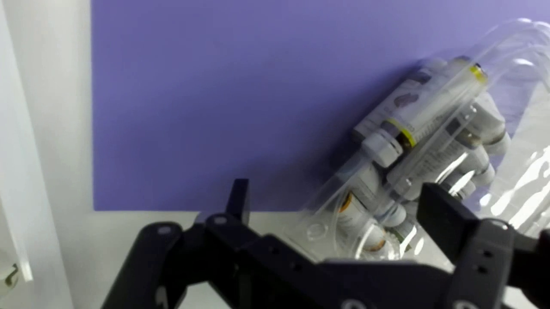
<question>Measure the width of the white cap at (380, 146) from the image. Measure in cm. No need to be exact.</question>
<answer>Just about 2 cm.</answer>
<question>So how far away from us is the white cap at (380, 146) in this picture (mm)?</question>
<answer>Roughly 186 mm from the viewpoint.</answer>
